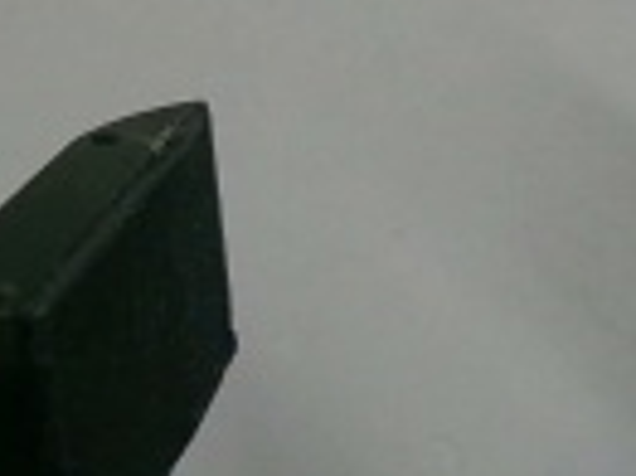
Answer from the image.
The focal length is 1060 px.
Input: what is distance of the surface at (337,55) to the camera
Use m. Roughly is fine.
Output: roughly 0.18 metres
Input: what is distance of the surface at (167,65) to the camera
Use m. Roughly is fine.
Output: roughly 0.19 metres
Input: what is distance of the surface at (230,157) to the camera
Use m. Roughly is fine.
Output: roughly 0.18 metres
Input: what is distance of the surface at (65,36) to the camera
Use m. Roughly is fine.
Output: roughly 0.20 metres
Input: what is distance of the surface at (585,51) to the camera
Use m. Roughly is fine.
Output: roughly 0.16 metres
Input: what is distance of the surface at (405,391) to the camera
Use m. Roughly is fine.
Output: roughly 0.15 metres
